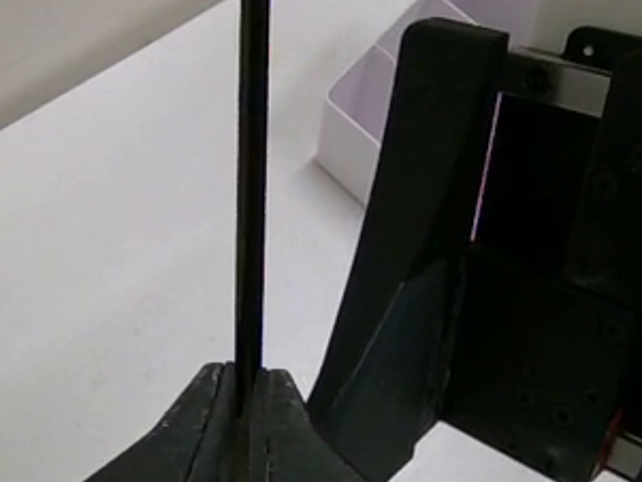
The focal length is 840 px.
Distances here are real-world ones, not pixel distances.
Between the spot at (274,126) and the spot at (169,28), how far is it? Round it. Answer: 14 cm.
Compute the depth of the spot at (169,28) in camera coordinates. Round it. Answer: 72 cm.
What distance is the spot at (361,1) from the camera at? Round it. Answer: 75 cm.
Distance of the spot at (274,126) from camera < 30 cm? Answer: Nope.
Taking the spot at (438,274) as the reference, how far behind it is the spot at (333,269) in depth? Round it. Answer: 42 cm.
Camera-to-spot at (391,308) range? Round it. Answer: 17 cm.
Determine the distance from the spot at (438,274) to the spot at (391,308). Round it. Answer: 2 cm.
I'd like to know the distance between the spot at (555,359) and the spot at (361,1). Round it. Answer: 61 cm.
